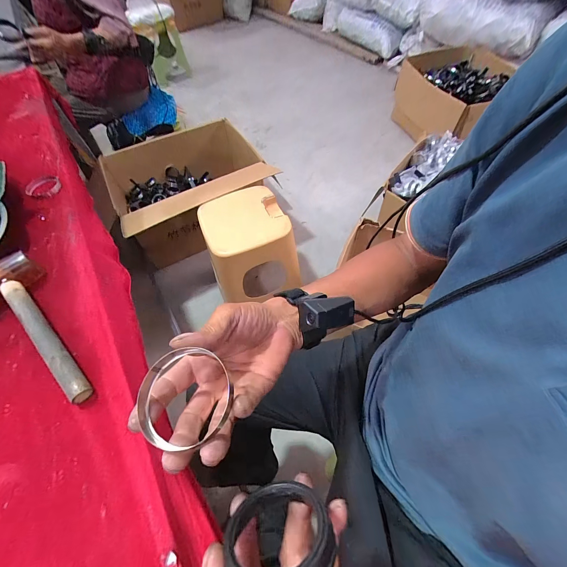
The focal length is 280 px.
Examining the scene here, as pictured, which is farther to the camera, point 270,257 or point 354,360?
point 270,257

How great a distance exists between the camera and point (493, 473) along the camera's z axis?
235 millimetres

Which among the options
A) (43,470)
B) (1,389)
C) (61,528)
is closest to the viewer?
(61,528)

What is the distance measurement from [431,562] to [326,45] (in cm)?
205.4

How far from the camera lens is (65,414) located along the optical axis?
1.299ft

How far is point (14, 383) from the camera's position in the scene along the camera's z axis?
1.391 feet

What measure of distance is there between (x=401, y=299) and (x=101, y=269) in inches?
21.52

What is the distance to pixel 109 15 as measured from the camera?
876 mm

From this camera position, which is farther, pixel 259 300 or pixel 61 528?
pixel 259 300

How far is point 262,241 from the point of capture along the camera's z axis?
92.2 cm

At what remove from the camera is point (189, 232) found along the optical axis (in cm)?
130.5

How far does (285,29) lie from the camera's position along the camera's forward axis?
4.729 ft

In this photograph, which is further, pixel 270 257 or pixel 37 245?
pixel 270 257

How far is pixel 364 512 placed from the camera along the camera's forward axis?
38.4 centimetres

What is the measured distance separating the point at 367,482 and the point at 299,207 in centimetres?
132.6

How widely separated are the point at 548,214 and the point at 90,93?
1497 mm

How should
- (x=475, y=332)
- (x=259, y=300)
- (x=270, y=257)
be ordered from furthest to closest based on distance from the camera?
(x=259, y=300)
(x=270, y=257)
(x=475, y=332)

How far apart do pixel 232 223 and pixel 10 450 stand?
0.723 metres

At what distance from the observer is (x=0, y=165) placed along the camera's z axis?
54.3 cm

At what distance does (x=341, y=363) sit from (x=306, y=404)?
0.098m

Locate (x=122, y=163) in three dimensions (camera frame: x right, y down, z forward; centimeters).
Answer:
(-71.6, -53.5, 125.6)

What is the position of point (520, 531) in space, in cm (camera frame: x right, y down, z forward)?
(18.9, 19.8, 22.6)

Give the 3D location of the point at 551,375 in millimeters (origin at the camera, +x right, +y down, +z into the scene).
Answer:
(171, 59, 180)
